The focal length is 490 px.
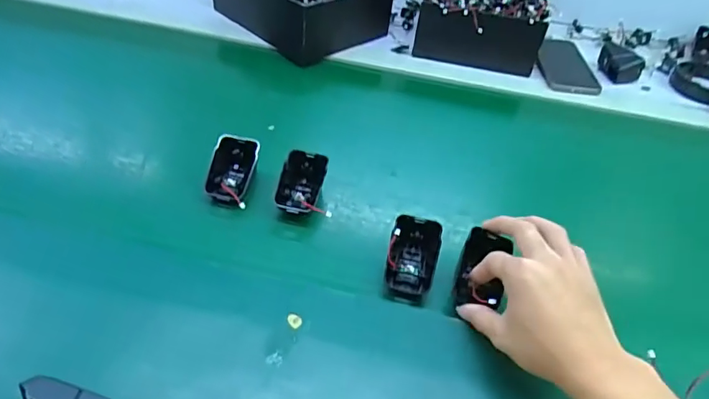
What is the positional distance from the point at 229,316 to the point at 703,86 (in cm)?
75.1

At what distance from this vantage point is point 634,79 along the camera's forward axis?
0.75 m

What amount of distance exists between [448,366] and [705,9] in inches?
35.00

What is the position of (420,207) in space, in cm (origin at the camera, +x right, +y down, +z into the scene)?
(7.0, 0.8, 52.4)

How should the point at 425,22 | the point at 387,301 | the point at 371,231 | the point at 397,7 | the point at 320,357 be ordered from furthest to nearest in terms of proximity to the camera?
the point at 397,7 > the point at 425,22 > the point at 371,231 > the point at 387,301 > the point at 320,357

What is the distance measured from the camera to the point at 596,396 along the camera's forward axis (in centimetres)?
30.5

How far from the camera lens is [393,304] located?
0.43 meters

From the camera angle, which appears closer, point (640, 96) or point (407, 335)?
point (407, 335)

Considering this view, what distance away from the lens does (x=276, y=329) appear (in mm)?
411

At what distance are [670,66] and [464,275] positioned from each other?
0.61 m

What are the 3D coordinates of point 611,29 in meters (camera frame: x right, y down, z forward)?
(0.455, -0.301, 0.874)

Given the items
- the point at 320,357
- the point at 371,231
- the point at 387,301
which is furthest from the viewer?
the point at 371,231

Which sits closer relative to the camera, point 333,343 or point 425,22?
point 333,343

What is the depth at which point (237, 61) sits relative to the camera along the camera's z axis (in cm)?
85.1

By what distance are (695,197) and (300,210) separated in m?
1.05

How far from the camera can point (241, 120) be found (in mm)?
892

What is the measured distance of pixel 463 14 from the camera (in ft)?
2.20

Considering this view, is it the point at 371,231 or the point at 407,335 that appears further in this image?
the point at 371,231

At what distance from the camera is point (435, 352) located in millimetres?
398

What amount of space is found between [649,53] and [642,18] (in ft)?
0.27

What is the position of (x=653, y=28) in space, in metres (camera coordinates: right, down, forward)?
(0.529, -0.303, 0.873)

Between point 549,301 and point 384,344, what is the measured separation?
5.29 inches

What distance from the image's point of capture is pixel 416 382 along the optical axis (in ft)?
1.24
